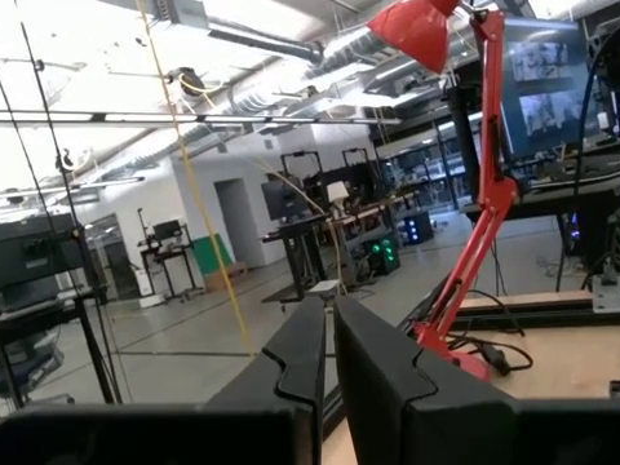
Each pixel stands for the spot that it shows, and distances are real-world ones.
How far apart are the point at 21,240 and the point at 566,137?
8.962ft

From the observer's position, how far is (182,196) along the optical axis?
5989mm

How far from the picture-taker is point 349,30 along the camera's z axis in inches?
180.54

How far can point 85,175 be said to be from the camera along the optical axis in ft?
17.57

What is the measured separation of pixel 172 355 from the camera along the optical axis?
401.4cm

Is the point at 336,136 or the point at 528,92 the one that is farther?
the point at 336,136

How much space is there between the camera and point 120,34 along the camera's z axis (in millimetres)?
3513

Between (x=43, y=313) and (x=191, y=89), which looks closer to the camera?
(x=43, y=313)

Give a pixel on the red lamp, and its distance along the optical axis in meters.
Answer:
(499, 194), 0.564 meters

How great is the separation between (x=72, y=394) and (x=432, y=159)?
475.4 centimetres

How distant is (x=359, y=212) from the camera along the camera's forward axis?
5157mm

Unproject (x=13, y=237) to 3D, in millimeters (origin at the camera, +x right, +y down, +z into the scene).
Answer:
(-1727, 26, 2315)

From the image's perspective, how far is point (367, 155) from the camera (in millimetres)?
5698

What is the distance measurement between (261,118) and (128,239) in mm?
2522

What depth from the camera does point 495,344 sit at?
0.65 meters

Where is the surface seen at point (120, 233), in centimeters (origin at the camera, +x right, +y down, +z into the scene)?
(-266.8, 0.9, 572.4)

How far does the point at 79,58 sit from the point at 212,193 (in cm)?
265.9

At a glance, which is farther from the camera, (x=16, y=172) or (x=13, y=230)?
(x=16, y=172)
